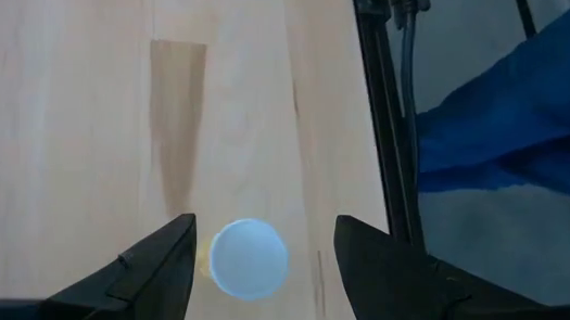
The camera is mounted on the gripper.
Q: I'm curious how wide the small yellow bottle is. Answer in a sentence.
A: A gripper closing on the small yellow bottle needs an opening of about 2.6 cm.
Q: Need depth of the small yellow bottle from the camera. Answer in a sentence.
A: The camera is separated from the small yellow bottle by 11.2 cm.
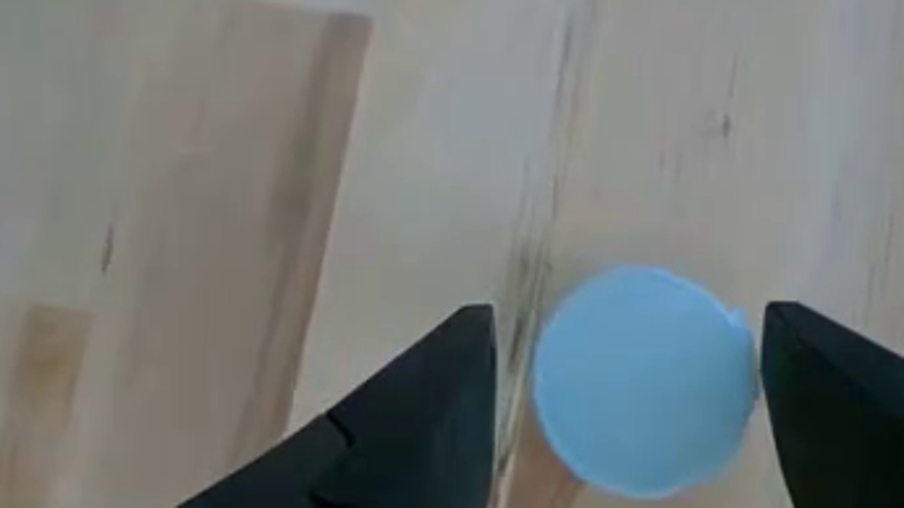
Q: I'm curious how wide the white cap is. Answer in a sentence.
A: A gripper closing on the white cap needs an opening of about 2.6 cm.
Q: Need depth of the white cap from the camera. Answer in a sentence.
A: The camera is separated from the white cap by 10.0 cm.
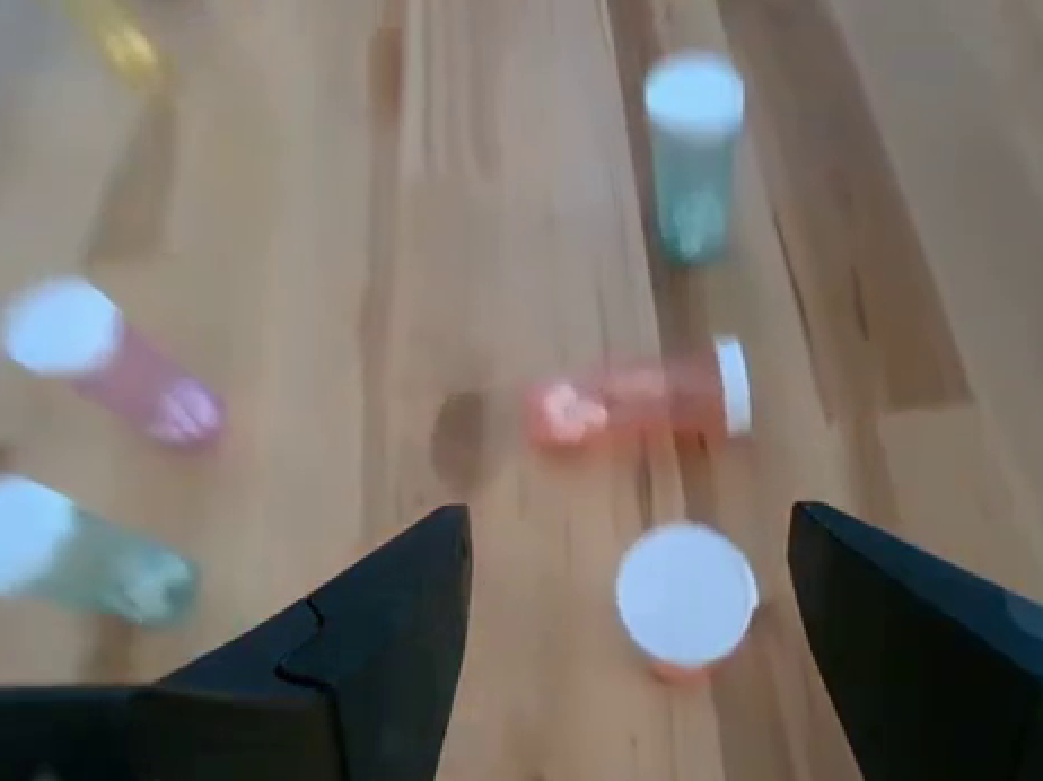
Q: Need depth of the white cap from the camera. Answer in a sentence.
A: The camera is separated from the white cap by 13.9 cm.
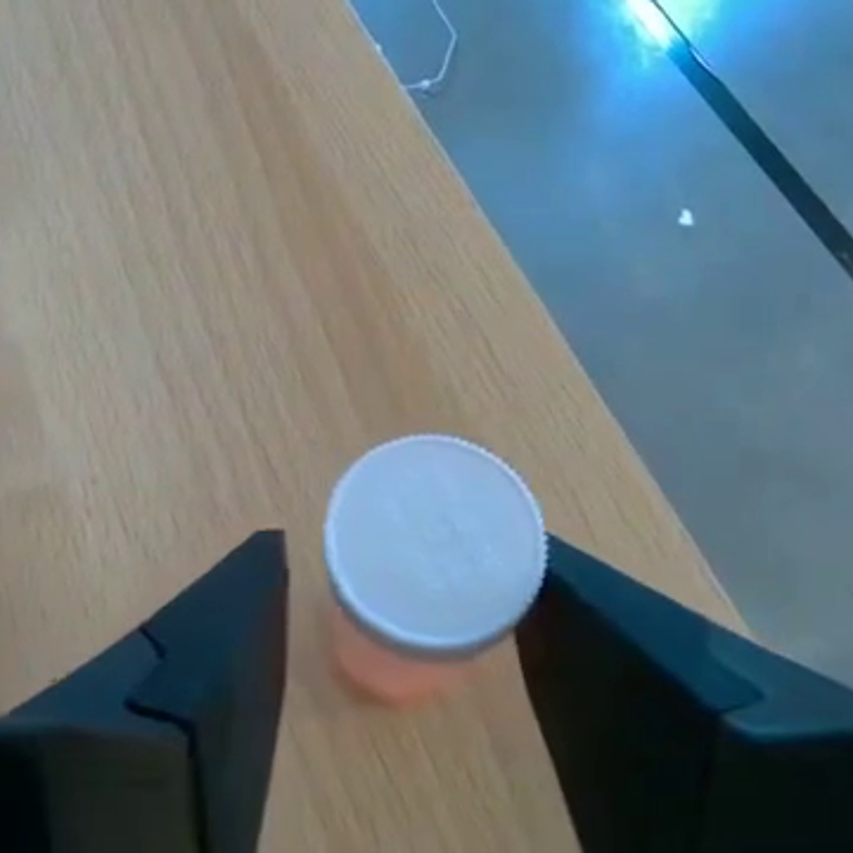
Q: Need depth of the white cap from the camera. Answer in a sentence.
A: The camera is separated from the white cap by 8.9 cm.
